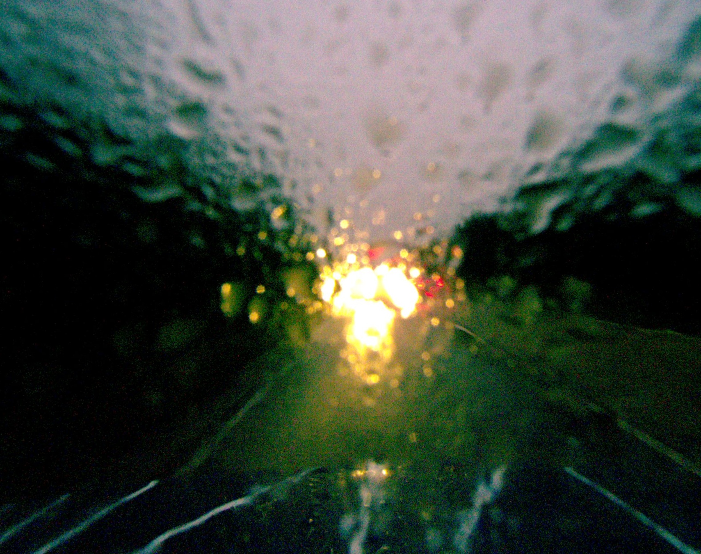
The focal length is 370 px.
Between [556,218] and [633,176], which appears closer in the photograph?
[633,176]

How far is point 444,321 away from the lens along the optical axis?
486 inches

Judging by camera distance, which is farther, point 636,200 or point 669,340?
point 636,200

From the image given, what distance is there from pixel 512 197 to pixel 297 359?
31.0m

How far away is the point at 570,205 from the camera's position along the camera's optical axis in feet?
69.4

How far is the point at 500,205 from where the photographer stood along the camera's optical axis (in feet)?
106

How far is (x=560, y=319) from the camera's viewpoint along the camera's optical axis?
1146 cm

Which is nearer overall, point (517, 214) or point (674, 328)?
point (674, 328)

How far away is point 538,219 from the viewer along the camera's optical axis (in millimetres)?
28299

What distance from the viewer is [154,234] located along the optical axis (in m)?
17.6

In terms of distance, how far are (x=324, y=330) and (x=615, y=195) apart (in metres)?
18.3

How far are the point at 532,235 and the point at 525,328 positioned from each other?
19711 mm

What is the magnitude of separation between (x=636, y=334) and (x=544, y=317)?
3.55 meters

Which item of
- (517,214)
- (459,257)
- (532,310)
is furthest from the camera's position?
(459,257)

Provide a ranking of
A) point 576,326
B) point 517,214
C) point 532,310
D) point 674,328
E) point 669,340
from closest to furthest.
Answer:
point 669,340 < point 674,328 < point 576,326 < point 532,310 < point 517,214

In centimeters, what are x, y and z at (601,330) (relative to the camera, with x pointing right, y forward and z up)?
(644, 914, -137)

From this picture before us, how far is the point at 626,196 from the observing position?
54.2 ft

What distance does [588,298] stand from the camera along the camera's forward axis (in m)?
17.2

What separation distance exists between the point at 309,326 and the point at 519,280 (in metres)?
18.9

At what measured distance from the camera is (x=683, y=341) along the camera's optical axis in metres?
7.28

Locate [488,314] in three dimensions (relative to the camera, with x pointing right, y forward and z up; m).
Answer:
(5.24, 13.81, -1.41)

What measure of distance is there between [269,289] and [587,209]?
2007cm

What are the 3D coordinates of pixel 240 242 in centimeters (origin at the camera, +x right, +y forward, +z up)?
(-764, 2683, 240)
